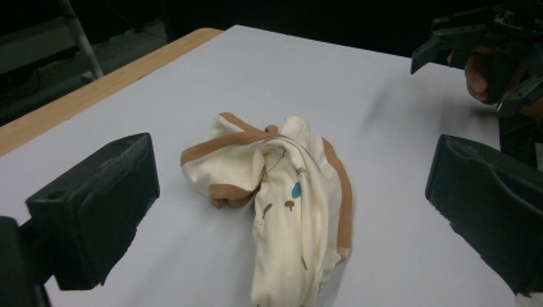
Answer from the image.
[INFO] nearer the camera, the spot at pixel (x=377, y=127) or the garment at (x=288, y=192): garment at (x=288, y=192)
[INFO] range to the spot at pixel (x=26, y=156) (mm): 318
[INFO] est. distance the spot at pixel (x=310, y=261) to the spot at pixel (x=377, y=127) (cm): 23.0
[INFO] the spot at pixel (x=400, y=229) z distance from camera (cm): 25.5
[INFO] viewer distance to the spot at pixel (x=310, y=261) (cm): 19.1
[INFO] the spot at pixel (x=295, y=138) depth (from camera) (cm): 28.0
